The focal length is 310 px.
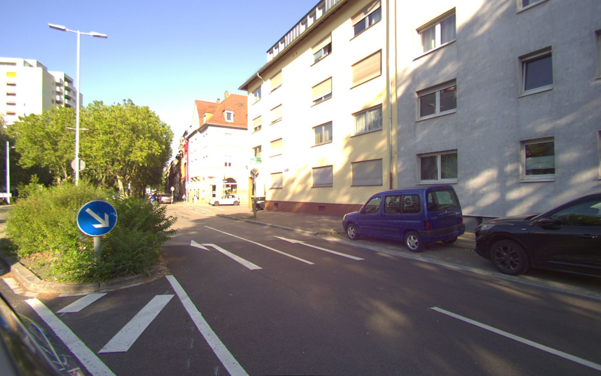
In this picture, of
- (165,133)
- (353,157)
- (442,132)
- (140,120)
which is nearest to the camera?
(442,132)

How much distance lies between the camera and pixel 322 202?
2039 centimetres

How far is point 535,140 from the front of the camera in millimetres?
10178

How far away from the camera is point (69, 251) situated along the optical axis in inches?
237

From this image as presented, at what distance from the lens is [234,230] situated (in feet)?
45.7

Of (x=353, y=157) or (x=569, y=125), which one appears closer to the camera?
(x=569, y=125)

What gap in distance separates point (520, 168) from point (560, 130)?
1510mm

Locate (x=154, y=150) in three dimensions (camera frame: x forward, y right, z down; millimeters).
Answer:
(46236, -20876, -5209)

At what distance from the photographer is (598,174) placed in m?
8.69

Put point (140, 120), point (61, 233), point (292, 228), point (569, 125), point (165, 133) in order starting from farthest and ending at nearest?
point (165, 133), point (140, 120), point (292, 228), point (569, 125), point (61, 233)

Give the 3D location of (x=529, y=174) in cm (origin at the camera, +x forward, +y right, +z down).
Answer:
(1034, 773, -40)

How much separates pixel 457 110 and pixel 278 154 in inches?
635

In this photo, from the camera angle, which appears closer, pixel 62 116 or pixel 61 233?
pixel 61 233

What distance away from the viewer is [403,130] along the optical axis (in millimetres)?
14578

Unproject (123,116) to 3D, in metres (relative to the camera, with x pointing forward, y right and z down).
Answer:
(40.61, -22.44, -8.92)

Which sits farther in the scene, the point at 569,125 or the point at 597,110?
the point at 569,125

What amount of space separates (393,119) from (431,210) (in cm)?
792

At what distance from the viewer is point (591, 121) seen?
8805 millimetres

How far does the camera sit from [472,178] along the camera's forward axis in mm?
11760

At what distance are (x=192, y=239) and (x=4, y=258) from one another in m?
4.77

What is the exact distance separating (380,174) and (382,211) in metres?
6.87

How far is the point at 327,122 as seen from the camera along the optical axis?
20.0 metres

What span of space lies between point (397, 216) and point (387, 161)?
6963mm
